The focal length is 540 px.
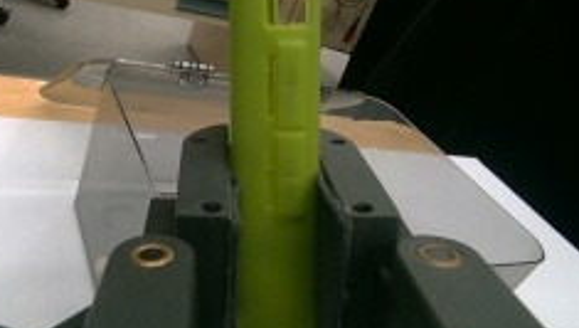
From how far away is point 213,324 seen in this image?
81mm

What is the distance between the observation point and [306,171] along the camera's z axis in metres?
0.092

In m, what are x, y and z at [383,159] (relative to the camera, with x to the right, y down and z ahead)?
(0.070, -0.004, 0.426)

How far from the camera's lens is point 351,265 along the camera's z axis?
81 mm

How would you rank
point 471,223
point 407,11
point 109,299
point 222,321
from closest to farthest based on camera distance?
1. point 109,299
2. point 222,321
3. point 471,223
4. point 407,11

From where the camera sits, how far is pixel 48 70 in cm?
162.8

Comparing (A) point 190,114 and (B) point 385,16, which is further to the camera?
(B) point 385,16

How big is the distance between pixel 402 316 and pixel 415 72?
1.563 m

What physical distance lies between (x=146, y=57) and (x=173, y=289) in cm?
203.9

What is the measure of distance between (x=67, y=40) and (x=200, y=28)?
0.561 metres

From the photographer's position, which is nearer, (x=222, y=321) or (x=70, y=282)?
(x=222, y=321)

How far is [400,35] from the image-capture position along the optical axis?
1.513 meters

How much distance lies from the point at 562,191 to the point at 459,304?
148.7cm

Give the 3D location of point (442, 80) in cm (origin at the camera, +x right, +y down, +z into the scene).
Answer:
(44.1, -24.9, 164.3)

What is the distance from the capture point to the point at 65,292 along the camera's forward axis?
0.906ft

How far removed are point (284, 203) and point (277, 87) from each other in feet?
0.064

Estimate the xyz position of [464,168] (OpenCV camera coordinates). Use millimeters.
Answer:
(199, 5, 655)

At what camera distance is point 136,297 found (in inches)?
2.42

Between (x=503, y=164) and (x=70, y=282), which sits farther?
(x=503, y=164)

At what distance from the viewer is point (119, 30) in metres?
2.090

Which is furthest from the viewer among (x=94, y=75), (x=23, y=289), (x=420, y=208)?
(x=420, y=208)

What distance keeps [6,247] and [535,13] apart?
1.502 m

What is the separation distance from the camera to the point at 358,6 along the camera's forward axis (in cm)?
179.5
